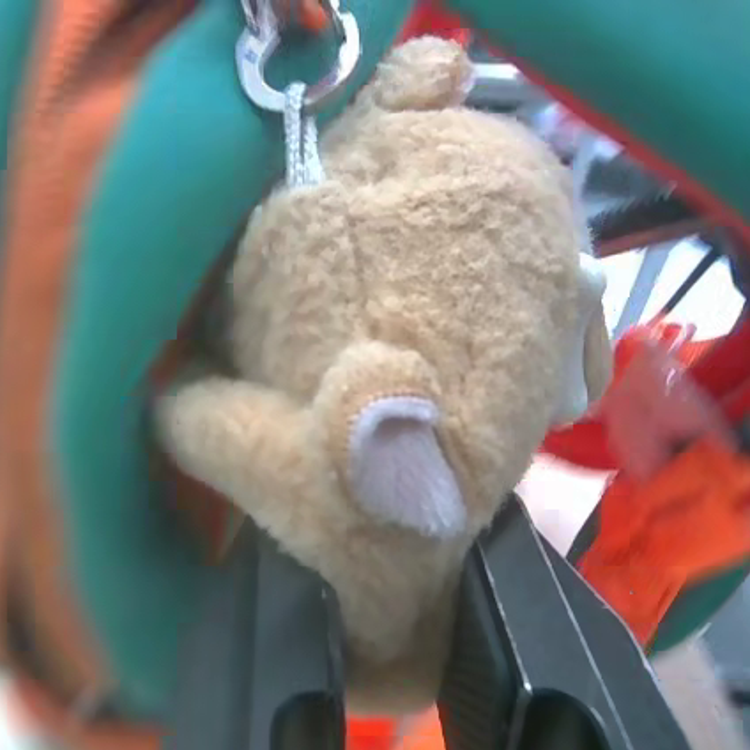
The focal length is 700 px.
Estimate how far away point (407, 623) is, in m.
0.070
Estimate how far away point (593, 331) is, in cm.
7.7
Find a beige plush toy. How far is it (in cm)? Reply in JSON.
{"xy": [414, 328], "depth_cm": 6.9}
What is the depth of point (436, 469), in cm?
6.6
